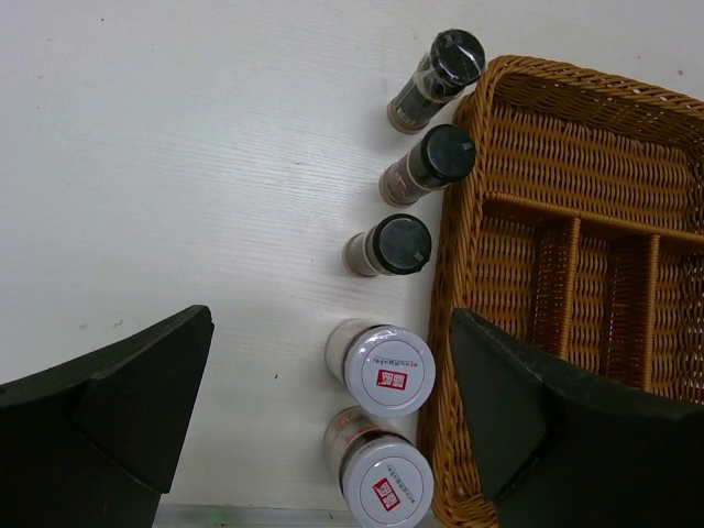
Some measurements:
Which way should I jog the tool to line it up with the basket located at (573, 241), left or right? Pretty sure it's right.
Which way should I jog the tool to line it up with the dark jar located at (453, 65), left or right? Pretty sure it's right.
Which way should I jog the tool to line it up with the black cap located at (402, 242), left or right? Pretty sure it's right.
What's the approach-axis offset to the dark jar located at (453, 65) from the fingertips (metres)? Something like 0.214 m.
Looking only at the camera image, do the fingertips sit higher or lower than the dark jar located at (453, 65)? The fingertips are lower in the camera image.
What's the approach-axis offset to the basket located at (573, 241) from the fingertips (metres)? Approx. 0.168 m.
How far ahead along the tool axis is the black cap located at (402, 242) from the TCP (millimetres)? The black cap located at (402, 242) is 110 mm ahead.
